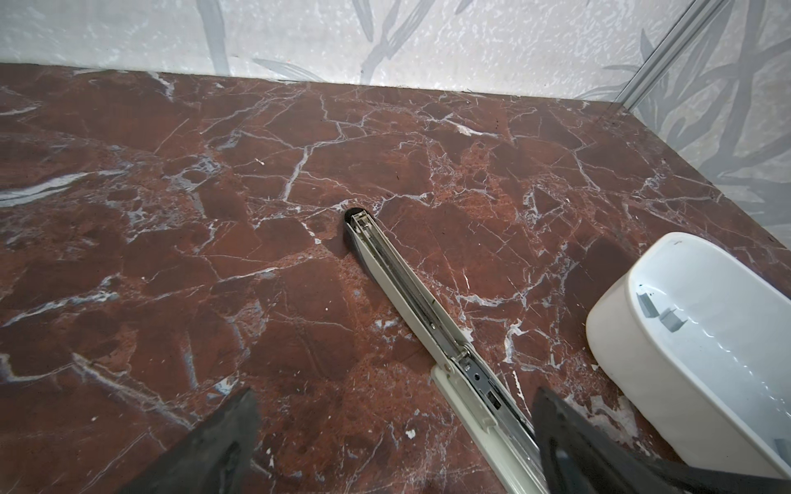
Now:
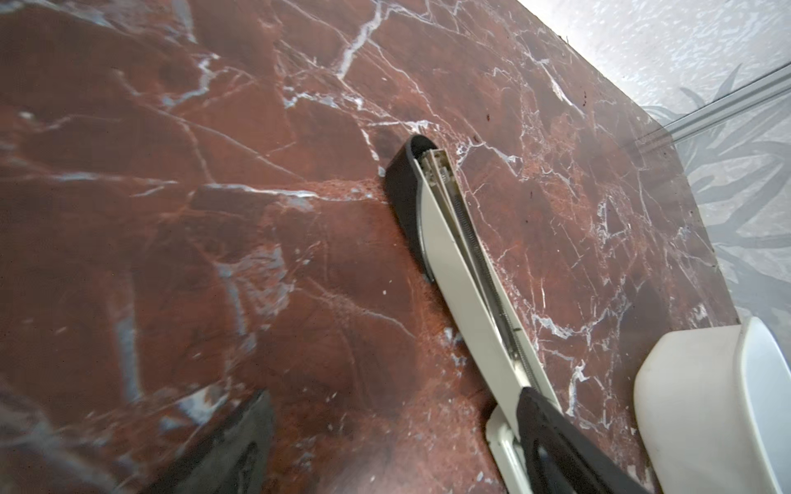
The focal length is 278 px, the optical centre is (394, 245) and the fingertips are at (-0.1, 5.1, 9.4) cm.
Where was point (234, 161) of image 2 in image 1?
[230, 266]
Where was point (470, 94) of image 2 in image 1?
[380, 168]
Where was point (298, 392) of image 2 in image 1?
[276, 373]
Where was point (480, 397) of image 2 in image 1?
[412, 359]
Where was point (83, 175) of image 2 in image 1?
[165, 294]
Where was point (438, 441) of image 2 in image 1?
[377, 391]
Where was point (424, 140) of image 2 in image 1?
[351, 211]
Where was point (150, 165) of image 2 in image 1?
[191, 281]
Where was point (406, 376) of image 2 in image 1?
[348, 355]
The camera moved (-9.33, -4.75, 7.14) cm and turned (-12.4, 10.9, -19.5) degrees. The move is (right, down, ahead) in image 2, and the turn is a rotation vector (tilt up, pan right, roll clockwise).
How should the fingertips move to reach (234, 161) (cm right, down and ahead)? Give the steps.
Match in image 1: (230, 266)
Lens distortion: small
With the camera's turn undone = (230, 266) rotated by (12.4, -10.9, 19.5) degrees = (156, 128)
Disparity in x = 156 - 234 = -78 px
Pixels from centre = 156 - 394 = -238 px
Depth = (focal length × move right - pixels from centre × move ahead) / disparity = (278 × (-9.33) - (-238) × 7.14) / (-78) = (-2593.74 - (-1699.32)) / (-78) = -894.42 / (-78) = 11.5 cm
Right of the camera ≈ -6.7 cm
Down from the camera ≈ -3.2 cm
Offset = (right, down, depth) - fingertips = (-6.7, -3.2, 11.5) - (-0.1, 5.1, 9.4) = (-6.6, -8.3, 2.1) cm
Would the fingertips close on that exact spot? no
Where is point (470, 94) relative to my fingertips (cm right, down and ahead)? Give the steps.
Match in image 1: (380, 168)
Lens distortion: small
With the camera's turn undone = (380, 168) rotated by (12.4, -10.9, 19.5) degrees = (364, 87)
Disparity in x = 364 - 470 = -106 px
Pixels from centre = 364 - 394 = -30 px
Depth = (focal length × move right - pixels from centre × move ahead) / disparity = (278 × (-9.33) - (-30) × 7.14) / (-106) = (-2593.74 - (-214.2)) / (-106) = -2379.54 / (-106) = 22.4 cm
Right of the camera ≈ 6.2 cm
Down from the camera ≈ -11.4 cm
Offset = (right, down, depth) - fingertips = (6.2, -11.4, 22.4) - (-0.1, 5.1, 9.4) = (6.3, -16.5, 13.0) cm
Would the fingertips close on that exact spot? no
